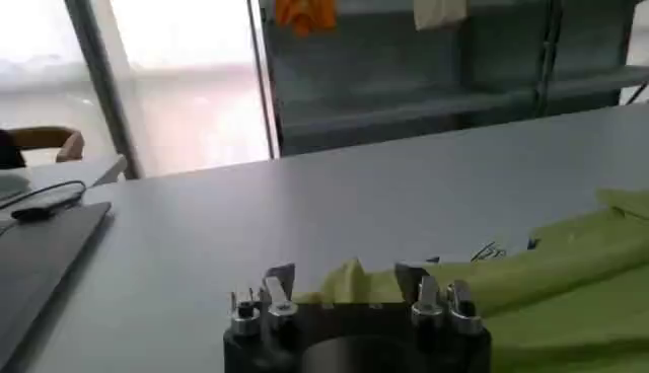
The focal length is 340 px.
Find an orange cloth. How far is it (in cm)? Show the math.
Location: (302, 18)
Edges: (276, 18), (335, 18)
Apparent size = 335 − 276 = 59 px
Actual size ≈ 17.9 cm
Depth = focal length × actual size / apparent size = 340 × 17.9 / 59 = 103.2 cm
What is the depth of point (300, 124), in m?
1.14
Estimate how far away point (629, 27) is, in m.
1.77
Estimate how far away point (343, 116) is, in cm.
119.2
